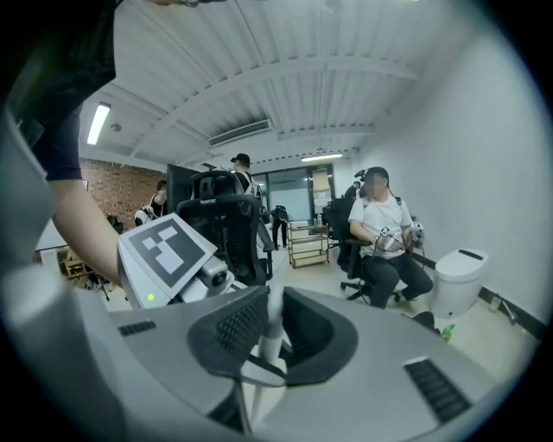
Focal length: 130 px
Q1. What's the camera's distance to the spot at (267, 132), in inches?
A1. 93.7 in

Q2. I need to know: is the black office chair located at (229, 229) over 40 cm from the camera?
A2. yes

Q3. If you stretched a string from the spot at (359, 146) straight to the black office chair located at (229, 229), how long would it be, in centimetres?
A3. 482.0 cm

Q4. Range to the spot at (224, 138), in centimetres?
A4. 243.0 cm

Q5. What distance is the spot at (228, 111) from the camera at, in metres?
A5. 1.987 m

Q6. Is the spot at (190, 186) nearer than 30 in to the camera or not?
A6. no

